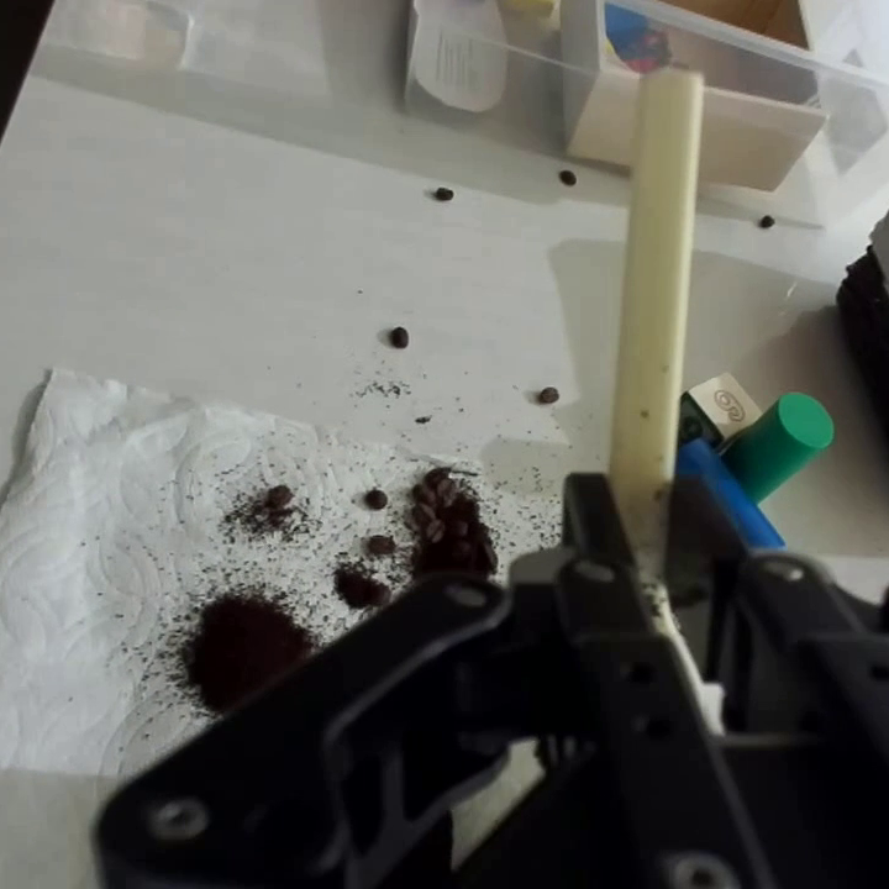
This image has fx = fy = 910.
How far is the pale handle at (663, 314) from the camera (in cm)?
16.5
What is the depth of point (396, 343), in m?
0.41
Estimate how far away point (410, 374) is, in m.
0.41
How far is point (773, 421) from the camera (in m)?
0.39
